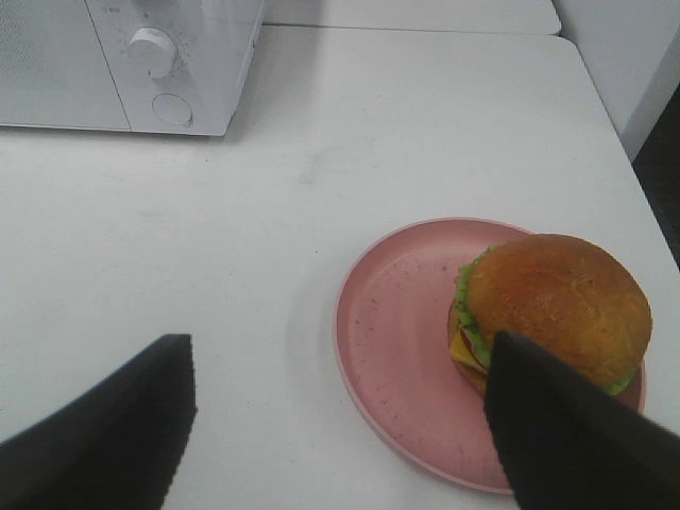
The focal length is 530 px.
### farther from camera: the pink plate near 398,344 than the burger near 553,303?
Yep.

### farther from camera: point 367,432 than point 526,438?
Yep.

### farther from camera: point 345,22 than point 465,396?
Yep.

